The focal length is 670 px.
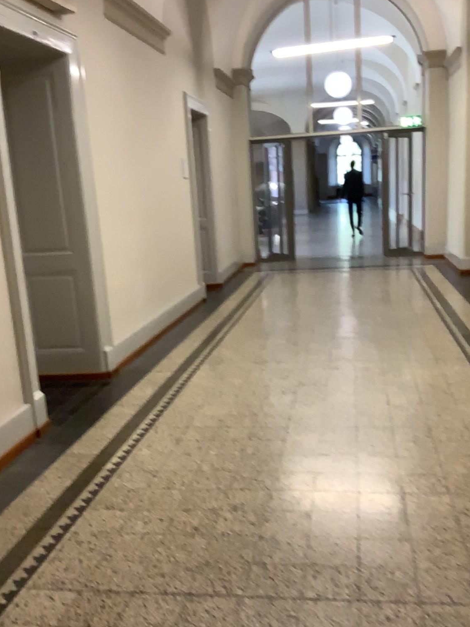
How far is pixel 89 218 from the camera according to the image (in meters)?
4.96

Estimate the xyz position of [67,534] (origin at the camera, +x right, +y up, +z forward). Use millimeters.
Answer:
(-702, -927, 2812)

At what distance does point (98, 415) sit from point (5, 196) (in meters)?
1.46

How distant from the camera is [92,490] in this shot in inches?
126

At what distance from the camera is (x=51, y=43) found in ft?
14.2

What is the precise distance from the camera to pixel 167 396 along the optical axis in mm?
4570

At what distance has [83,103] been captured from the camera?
483cm

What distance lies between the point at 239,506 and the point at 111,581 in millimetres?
705

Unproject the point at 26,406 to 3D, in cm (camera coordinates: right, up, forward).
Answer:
(-119, -53, 384)

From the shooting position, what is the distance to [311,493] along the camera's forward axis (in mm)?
3032

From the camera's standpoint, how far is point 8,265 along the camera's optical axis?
3756 mm

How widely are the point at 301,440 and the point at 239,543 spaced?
1.08 m

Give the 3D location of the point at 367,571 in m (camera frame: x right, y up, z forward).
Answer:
(0.48, -0.94, 2.40)

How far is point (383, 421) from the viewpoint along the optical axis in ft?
12.6

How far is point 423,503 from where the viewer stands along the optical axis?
2866 millimetres

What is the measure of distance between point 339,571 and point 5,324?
2.27 meters
